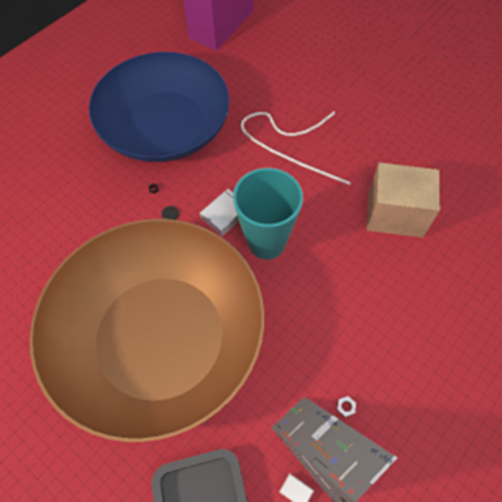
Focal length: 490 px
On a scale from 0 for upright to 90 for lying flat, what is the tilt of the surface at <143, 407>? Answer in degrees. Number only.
51

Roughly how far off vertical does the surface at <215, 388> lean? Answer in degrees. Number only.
45

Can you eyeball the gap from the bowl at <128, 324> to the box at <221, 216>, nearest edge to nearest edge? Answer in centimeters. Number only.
5

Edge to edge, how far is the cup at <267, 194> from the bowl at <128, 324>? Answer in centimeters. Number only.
2

